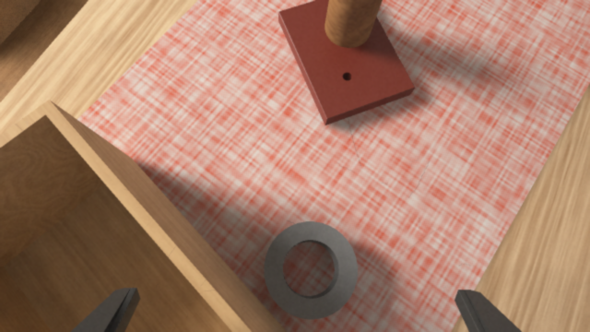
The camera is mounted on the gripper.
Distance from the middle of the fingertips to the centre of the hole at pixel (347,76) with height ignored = 140 mm
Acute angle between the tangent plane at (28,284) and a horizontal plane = 0°
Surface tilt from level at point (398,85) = 0°
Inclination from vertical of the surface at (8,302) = 0°
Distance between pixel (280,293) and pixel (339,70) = 151 mm
